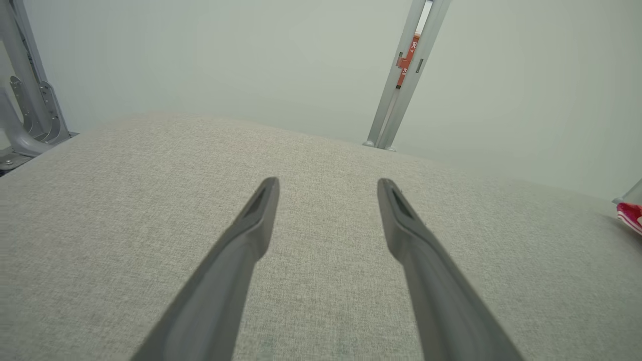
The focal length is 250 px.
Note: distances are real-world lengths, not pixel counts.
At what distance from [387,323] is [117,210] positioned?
25.3cm

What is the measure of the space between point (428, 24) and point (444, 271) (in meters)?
0.679

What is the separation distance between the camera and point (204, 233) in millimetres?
214

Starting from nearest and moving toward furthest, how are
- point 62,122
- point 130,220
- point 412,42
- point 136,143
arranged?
point 130,220 → point 136,143 → point 412,42 → point 62,122

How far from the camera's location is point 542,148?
2.454 ft

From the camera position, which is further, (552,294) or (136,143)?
(136,143)

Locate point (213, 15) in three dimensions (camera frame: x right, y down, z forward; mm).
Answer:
(-265, -387, 594)

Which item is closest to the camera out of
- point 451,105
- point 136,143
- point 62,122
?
point 136,143

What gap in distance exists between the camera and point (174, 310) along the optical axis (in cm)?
5.5

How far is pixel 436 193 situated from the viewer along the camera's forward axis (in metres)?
0.337

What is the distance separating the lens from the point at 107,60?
2.169 ft

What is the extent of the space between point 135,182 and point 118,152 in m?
0.076

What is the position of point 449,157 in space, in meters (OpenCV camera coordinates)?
(0.411, -0.045, 0.772)

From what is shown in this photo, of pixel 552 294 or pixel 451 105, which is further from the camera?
pixel 451 105

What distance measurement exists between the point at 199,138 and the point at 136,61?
1.744 ft

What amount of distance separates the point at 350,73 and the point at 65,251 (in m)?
0.646

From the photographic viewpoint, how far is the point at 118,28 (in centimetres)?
61.5

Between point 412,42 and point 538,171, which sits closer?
point 412,42

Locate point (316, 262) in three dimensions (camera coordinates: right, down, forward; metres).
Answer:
(-0.003, 0.080, 0.211)

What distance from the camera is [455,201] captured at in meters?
0.329

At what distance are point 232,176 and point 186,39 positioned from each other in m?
0.552

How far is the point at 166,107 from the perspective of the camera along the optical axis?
2.398 ft

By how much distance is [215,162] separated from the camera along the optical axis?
30.1cm
